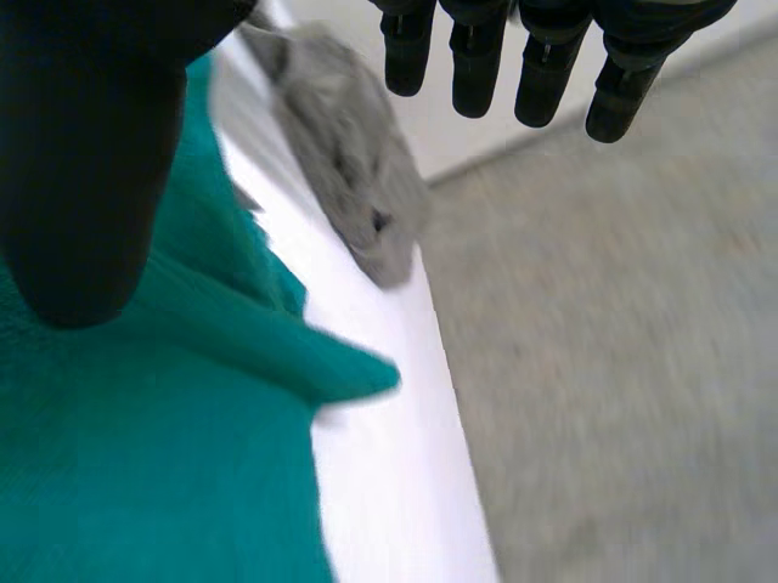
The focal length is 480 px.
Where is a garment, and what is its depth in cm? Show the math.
Location: (333, 109)
Edges: (294, 30), (410, 267)
Apparent size = sqrt((410 - 294)^2 + (267 - 30)^2) = 264 px
Real size: about 28.6 cm
Depth = focal length * real size / apparent size = 480 * 28.6 / 264 = 52.0 cm
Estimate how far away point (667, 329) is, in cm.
58.4
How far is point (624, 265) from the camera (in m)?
0.648
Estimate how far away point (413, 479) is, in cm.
40.8
